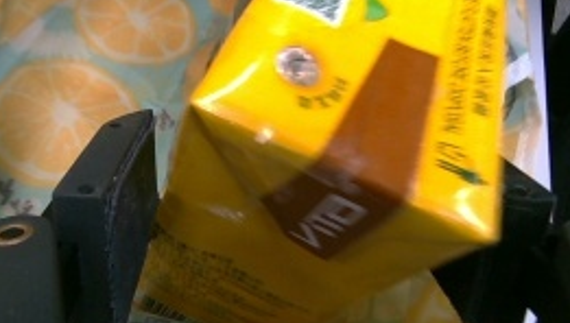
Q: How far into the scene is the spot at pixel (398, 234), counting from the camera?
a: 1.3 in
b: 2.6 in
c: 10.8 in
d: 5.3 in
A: b: 2.6 in
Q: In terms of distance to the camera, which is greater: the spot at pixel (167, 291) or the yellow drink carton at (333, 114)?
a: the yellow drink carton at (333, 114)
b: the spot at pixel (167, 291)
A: b: the spot at pixel (167, 291)
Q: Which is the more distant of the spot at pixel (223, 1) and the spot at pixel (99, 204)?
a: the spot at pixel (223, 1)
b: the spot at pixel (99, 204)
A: a: the spot at pixel (223, 1)
